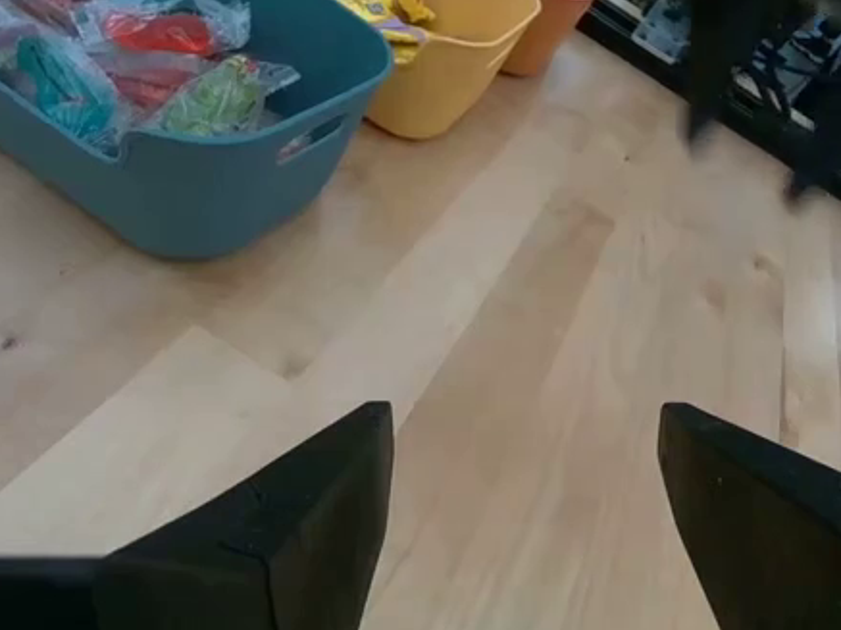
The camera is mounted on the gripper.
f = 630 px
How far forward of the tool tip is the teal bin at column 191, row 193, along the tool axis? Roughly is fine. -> Something like 14 cm.
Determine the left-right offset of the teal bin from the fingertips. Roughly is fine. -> My estimate is 12 cm left.
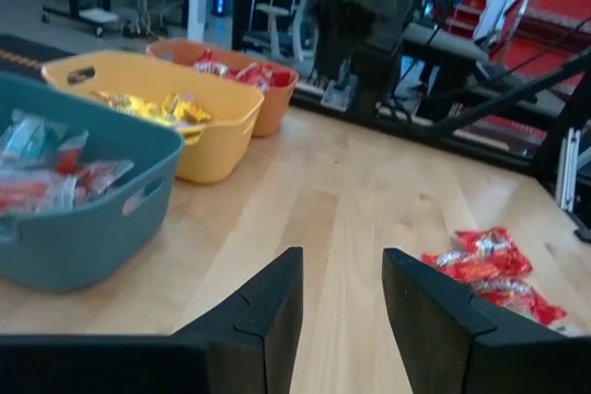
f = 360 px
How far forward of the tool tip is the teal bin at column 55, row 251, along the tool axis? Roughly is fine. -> Something like 9 cm.
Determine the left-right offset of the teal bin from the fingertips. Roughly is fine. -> My estimate is 16 cm left.
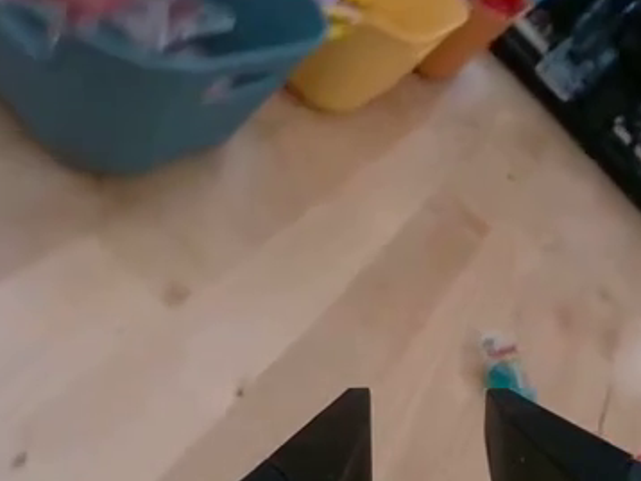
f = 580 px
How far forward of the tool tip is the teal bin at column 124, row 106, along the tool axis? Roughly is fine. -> Something like 14 cm.
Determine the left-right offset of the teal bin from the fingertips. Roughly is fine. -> My estimate is 10 cm left.
